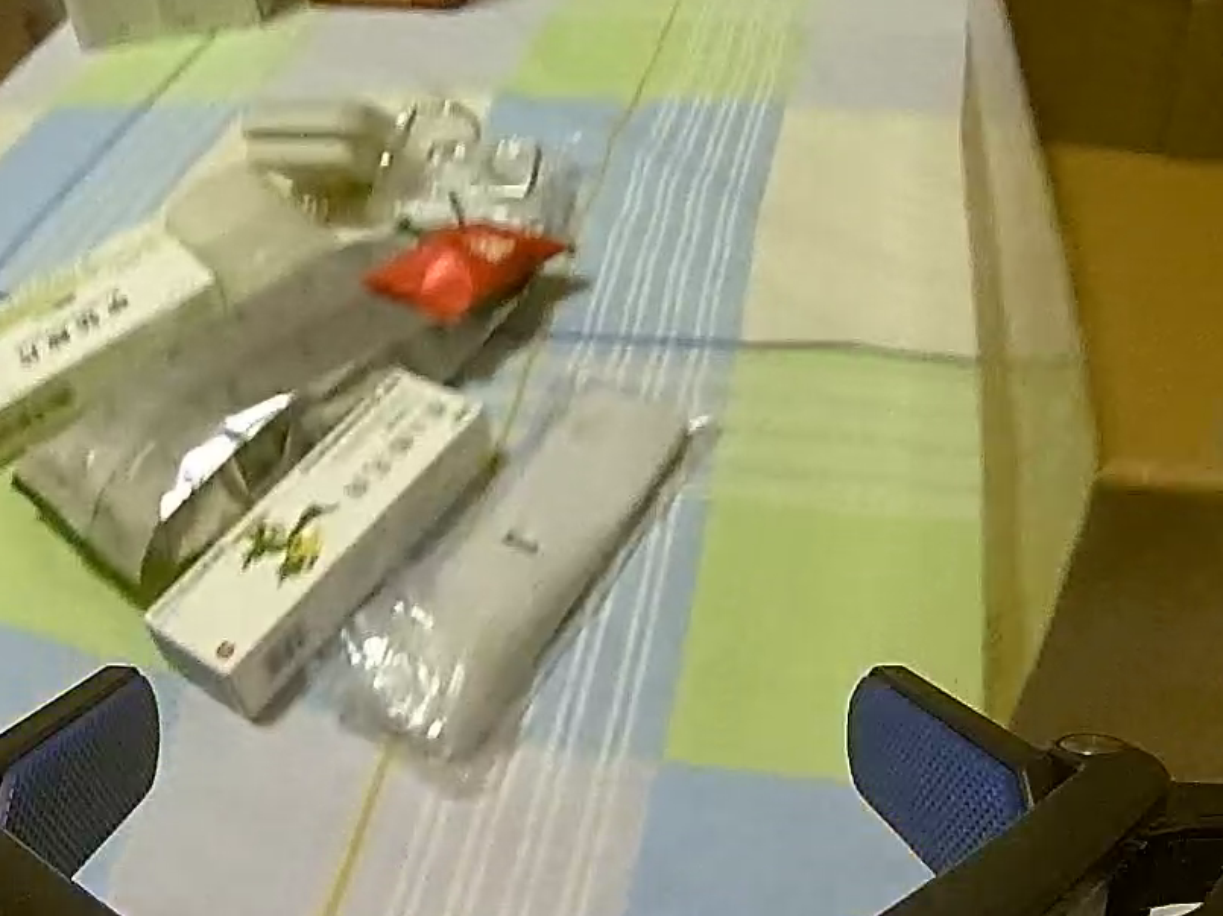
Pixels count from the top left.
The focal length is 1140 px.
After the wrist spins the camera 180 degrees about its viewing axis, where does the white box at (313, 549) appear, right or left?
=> Right.
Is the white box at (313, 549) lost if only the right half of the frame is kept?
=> Yes.
